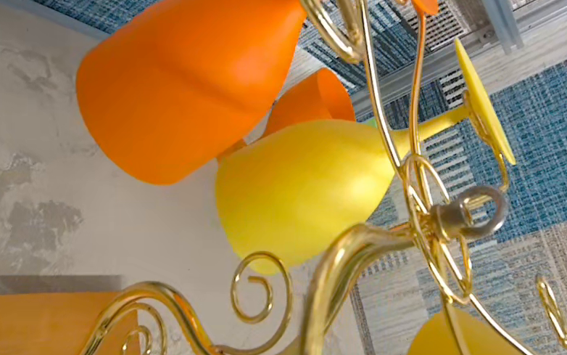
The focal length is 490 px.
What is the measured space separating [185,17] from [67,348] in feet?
0.855

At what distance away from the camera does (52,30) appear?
0.491m

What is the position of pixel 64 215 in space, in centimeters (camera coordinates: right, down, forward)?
(-18.1, 2.8, 43.9)

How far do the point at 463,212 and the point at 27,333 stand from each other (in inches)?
12.41

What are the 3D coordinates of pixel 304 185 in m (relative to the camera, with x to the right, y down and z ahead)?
(0.014, 0.004, 0.305)

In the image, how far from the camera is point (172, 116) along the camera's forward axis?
23.9cm

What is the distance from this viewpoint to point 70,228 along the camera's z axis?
1.441 feet

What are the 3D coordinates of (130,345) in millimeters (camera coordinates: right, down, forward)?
(-120, 125, 422)

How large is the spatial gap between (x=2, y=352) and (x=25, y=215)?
10.3cm

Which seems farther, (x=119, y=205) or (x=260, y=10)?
(x=119, y=205)

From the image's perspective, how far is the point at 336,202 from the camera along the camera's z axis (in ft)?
1.000

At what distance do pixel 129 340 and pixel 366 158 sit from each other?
250 millimetres

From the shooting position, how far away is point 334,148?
1.001 ft

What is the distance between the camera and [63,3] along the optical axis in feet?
1.722

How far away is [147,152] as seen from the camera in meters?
0.254

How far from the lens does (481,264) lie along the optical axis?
75.0 centimetres

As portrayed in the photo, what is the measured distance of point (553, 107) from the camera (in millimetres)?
706

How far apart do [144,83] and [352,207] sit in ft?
0.466

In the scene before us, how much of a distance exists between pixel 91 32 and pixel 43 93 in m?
0.108
